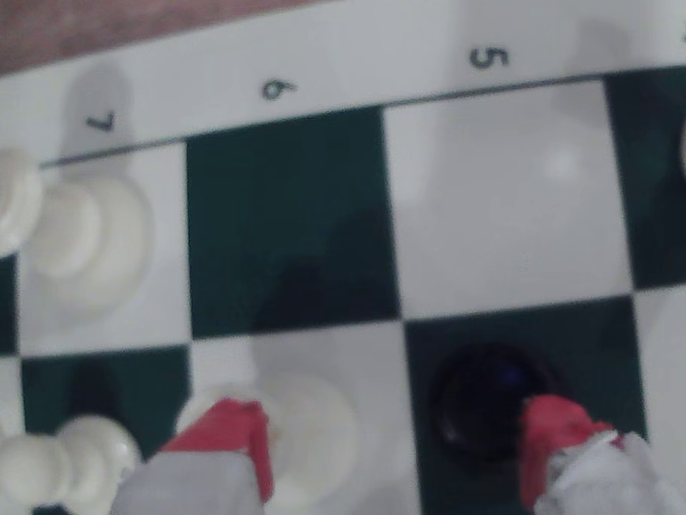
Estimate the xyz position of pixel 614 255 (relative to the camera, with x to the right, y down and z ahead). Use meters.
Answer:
(0.044, 0.000, 0.147)

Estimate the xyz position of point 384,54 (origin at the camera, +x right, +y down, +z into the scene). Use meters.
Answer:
(0.007, -0.036, 0.163)

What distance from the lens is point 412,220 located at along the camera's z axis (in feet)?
0.511

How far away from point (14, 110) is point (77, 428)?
0.069 metres

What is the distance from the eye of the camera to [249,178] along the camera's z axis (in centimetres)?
16.5

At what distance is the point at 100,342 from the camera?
166 millimetres

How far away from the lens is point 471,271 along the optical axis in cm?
15.2

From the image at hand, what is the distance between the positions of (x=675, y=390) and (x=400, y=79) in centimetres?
7.1

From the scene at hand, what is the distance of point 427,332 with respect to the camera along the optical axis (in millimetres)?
152

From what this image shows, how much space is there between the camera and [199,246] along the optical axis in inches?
6.48

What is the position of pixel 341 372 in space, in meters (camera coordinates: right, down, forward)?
(0.000, 0.019, 0.154)

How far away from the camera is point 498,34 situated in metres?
0.158

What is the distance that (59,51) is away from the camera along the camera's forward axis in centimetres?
18.1

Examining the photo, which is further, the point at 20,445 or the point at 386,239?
the point at 386,239

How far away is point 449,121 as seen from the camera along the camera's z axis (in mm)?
158

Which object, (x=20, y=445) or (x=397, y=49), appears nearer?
(x=20, y=445)

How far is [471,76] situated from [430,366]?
0.165 ft

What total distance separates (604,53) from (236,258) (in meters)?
0.073

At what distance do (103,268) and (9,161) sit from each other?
0.102 feet

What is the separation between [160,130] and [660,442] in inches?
4.12

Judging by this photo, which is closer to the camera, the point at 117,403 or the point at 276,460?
the point at 276,460
